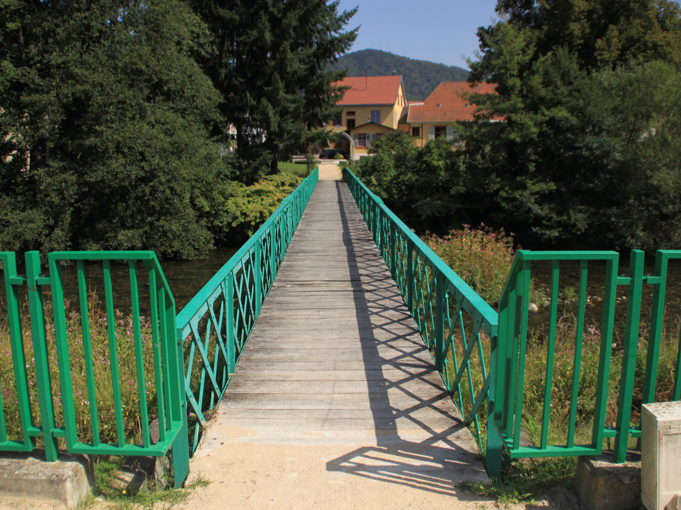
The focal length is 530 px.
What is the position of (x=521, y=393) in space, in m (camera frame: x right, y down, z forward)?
(0.88, 0.67, 2.59)

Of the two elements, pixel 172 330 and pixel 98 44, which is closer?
pixel 172 330

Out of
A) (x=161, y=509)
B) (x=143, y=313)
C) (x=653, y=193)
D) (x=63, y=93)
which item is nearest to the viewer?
(x=161, y=509)

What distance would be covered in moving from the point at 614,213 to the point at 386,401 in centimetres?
1792

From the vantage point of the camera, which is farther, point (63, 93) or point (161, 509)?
point (63, 93)

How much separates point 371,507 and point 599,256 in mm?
1648

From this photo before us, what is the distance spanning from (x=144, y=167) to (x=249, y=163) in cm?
1010

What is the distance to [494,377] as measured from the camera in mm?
2826

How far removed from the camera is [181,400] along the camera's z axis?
280 centimetres

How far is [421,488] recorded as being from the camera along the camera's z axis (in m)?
2.76

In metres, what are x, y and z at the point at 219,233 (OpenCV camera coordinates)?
(-4.87, -0.88, 21.23)

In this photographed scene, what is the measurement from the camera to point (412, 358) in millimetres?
4618

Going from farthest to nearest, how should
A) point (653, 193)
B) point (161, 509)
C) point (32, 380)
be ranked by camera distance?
1. point (653, 193)
2. point (32, 380)
3. point (161, 509)

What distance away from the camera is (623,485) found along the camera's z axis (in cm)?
257

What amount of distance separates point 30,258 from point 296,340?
9.62 ft

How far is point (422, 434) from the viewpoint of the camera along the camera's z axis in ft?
10.9

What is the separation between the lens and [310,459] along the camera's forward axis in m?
3.05

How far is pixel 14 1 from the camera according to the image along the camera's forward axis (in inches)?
596

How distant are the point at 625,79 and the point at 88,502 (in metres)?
21.1

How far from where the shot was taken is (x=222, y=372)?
15.4ft

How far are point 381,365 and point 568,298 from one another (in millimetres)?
9962

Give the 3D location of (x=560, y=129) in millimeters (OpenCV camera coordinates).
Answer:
(8293, -4733, 20264)

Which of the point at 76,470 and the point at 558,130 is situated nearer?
the point at 76,470
